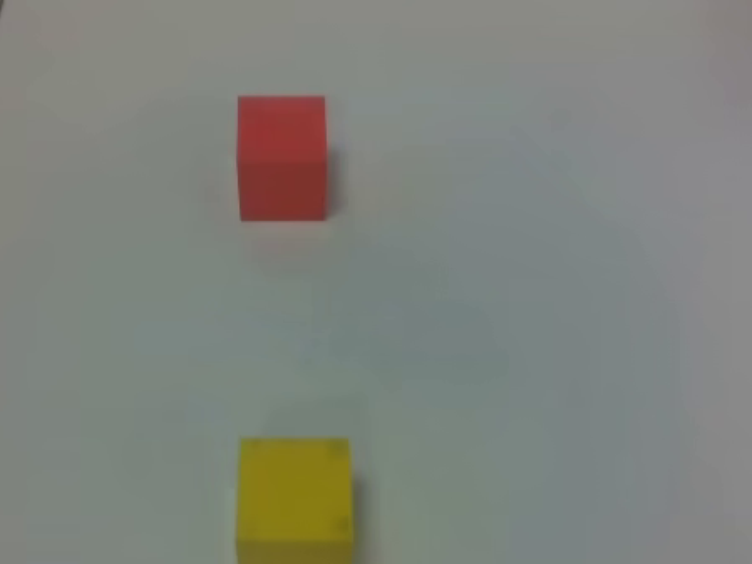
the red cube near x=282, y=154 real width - 39mm
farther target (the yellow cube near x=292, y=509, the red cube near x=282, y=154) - the red cube
